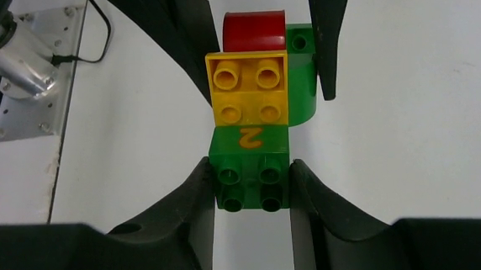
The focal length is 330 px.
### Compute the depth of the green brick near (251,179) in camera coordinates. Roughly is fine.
0.14 m.

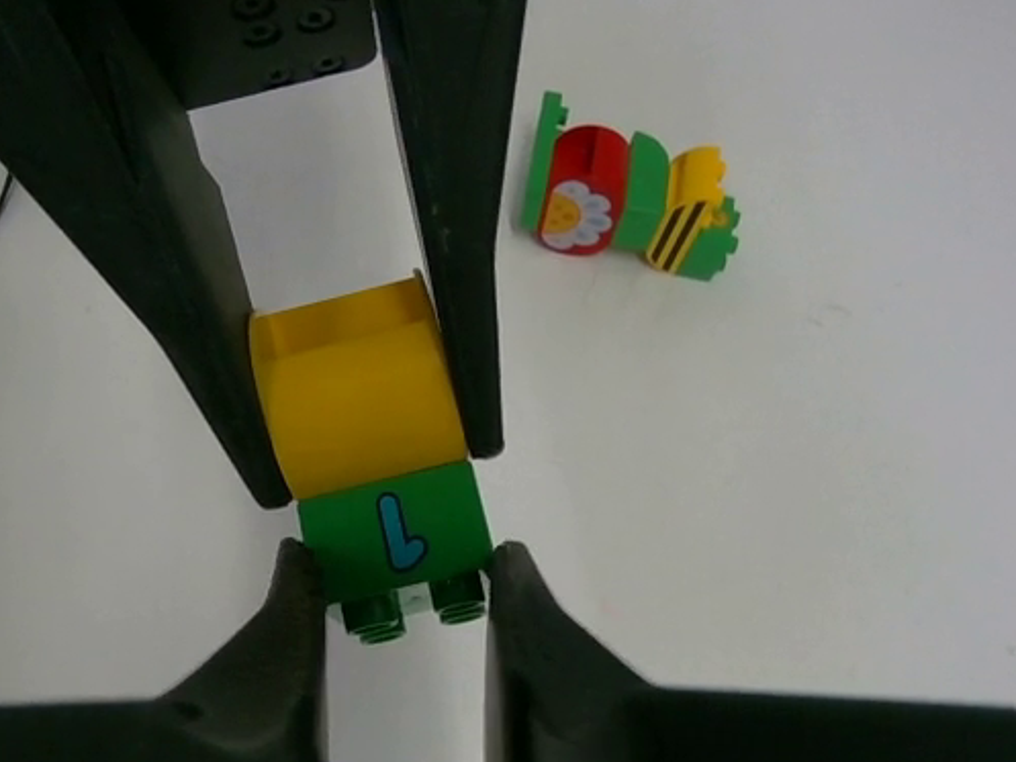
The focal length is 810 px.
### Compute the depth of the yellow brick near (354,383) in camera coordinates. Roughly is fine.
0.13 m.

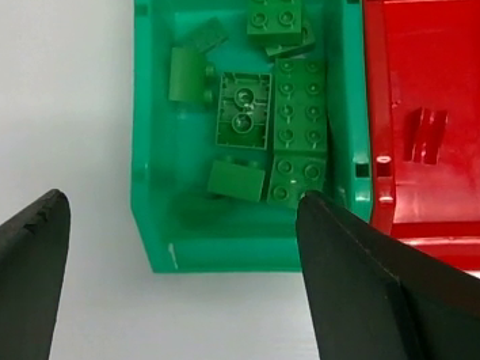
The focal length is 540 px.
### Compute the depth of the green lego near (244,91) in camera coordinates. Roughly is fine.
0.34 m.

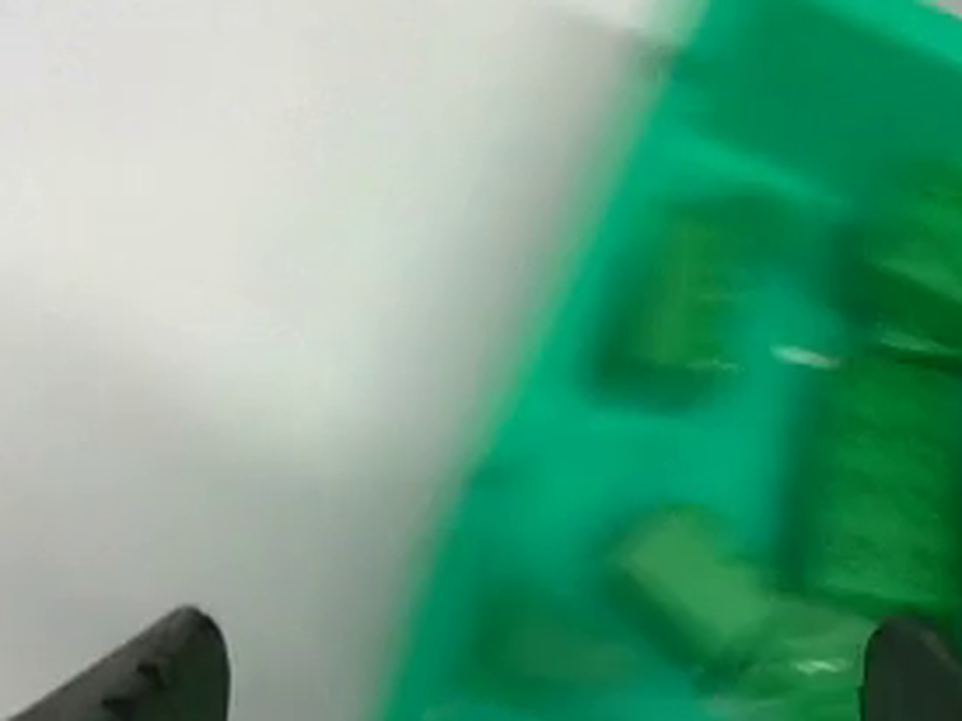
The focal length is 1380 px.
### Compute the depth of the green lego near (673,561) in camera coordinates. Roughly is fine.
0.29 m.

